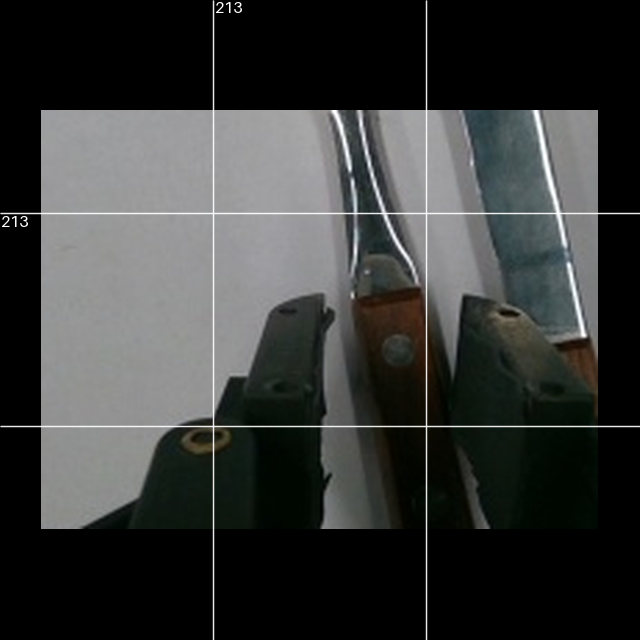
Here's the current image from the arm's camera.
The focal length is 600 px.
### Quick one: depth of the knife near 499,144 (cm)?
11.2

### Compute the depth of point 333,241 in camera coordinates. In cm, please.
11.4

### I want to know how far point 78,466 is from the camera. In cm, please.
11.5

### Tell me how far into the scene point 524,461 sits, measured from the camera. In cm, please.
6.9

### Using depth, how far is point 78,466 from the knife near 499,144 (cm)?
10.0

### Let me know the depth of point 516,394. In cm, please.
7.0

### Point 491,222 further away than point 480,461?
yep

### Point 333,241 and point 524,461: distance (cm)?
5.9

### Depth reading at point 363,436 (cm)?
11.3

